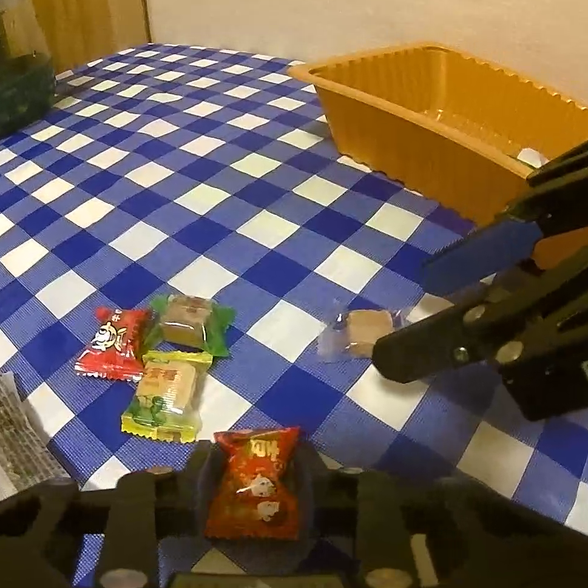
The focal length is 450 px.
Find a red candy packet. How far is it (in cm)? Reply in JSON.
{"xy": [108, 355], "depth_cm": 19.4}
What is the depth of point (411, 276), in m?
0.234
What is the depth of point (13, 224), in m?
0.284
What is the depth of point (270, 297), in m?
0.227
